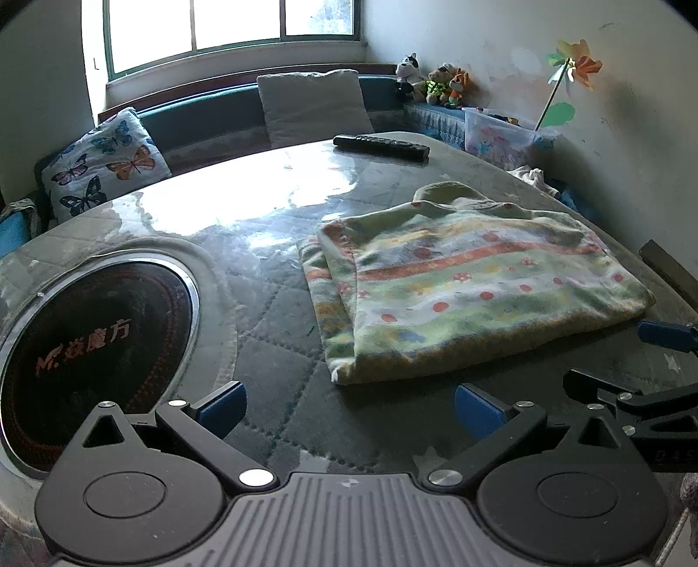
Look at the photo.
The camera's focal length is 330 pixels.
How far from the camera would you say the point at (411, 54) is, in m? The camera is separated from the point at (411, 54) by 1.741 m.
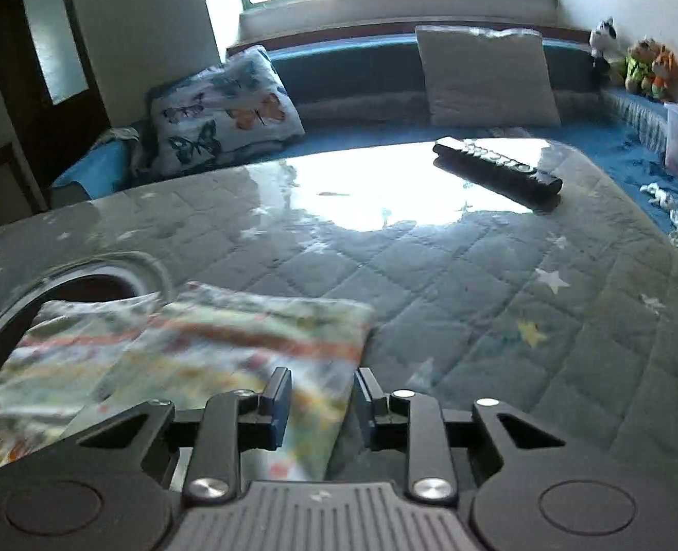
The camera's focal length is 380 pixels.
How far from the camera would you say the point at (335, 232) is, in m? The camera is separated from the point at (335, 232) by 0.341 m.
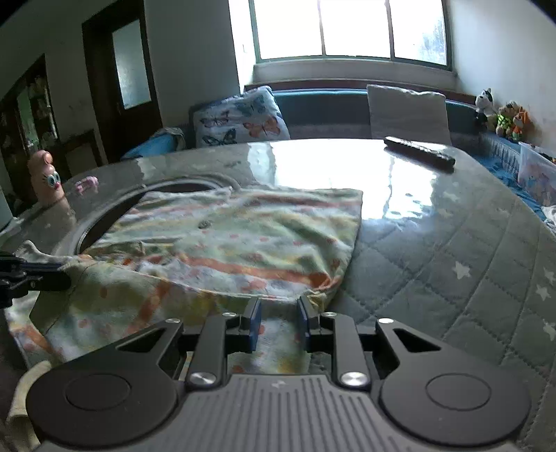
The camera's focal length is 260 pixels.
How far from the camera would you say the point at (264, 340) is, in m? The camera is separated from the point at (264, 340) by 0.155 m.
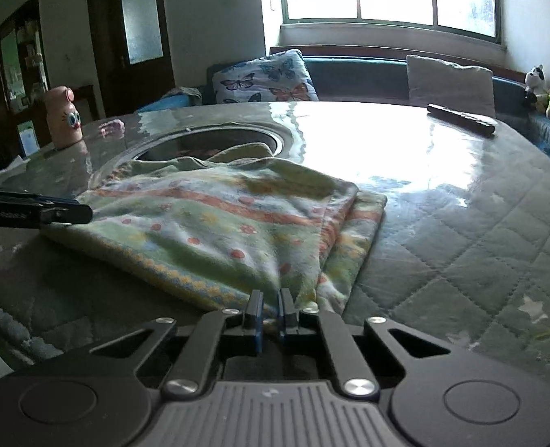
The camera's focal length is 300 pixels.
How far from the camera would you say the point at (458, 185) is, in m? The camera is separated from the point at (458, 185) by 0.292 m.
